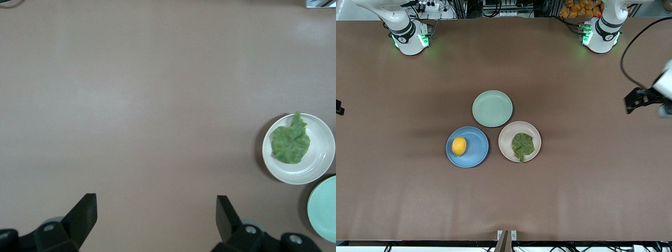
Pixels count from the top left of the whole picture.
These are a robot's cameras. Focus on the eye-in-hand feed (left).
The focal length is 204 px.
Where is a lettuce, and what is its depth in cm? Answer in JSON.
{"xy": [289, 143], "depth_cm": 56.5}
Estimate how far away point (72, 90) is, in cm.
58.6
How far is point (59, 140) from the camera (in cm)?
59.5
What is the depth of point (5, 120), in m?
0.60
